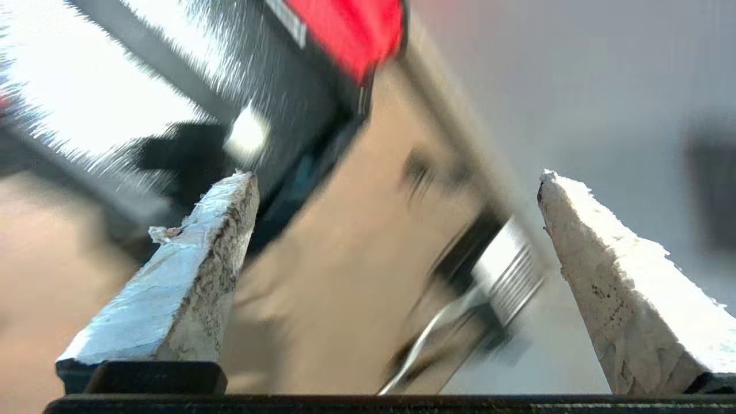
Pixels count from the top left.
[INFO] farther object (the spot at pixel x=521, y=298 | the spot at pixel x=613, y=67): the spot at pixel x=521, y=298
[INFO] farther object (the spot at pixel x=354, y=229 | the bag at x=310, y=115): the spot at pixel x=354, y=229
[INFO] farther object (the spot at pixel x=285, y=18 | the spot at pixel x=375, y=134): the spot at pixel x=375, y=134
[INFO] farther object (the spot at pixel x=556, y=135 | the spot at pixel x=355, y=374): the spot at pixel x=355, y=374
